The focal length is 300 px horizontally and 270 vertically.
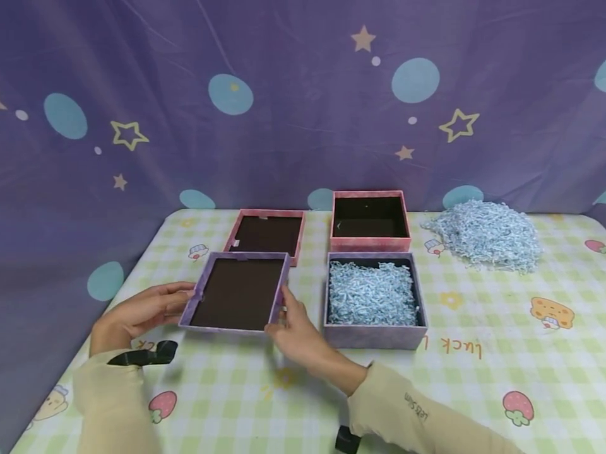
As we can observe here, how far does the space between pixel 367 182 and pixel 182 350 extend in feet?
1.602

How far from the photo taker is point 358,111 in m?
0.521

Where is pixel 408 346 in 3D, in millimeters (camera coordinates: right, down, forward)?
(164, 206, 453)

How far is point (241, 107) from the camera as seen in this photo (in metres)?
0.526

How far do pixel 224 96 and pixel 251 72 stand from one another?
0.064 m

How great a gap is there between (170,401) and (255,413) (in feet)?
0.428

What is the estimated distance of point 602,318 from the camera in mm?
465

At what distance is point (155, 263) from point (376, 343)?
0.481 m

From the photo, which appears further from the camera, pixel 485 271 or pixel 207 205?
pixel 207 205

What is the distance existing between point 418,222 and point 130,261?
2.051 ft

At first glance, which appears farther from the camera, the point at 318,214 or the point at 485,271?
the point at 318,214

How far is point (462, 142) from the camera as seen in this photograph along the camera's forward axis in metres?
0.534

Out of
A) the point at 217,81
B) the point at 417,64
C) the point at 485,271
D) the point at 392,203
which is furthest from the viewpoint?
the point at 392,203

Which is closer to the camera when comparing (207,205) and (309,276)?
(309,276)

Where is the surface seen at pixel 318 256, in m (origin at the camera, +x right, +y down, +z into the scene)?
(0.034, 0.071, 0.637)

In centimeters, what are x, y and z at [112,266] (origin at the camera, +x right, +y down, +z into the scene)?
(-36.1, 8.3, 60.5)

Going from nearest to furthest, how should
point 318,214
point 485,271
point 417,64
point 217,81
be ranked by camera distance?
point 417,64, point 217,81, point 485,271, point 318,214

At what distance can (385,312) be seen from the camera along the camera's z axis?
0.450 metres

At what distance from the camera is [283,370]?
0.465 m

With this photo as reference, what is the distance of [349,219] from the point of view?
0.681 m

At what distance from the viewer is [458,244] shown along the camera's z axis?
579 millimetres

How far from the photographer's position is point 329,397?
43.3cm

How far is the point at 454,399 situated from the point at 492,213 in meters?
0.362
